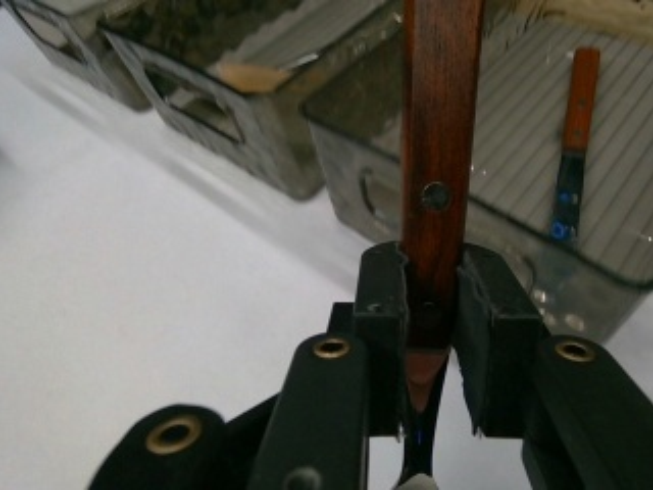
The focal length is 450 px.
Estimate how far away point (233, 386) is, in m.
0.21
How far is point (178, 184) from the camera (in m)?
0.29
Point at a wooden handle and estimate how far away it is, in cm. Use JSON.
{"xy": [441, 123], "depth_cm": 7.7}
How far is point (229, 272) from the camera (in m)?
0.24
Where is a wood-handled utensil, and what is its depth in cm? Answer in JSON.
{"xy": [574, 131], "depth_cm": 25.9}
